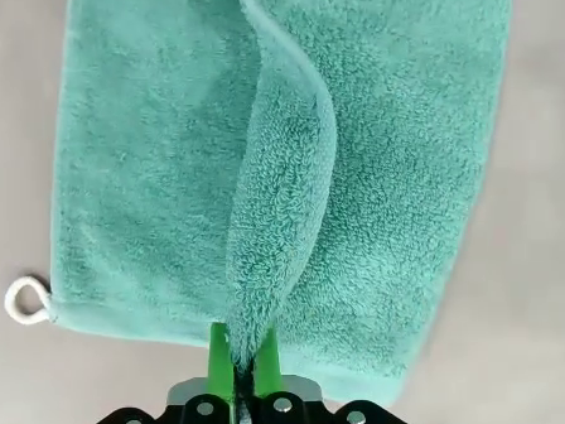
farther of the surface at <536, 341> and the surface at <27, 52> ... The surface at <536, 341>
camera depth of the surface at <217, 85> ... 19.3 centimetres
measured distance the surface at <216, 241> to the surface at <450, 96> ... 12.8 centimetres
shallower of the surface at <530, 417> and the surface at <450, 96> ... The surface at <450, 96>
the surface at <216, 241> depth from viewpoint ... 21.4 centimetres
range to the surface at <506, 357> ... 24.8 centimetres
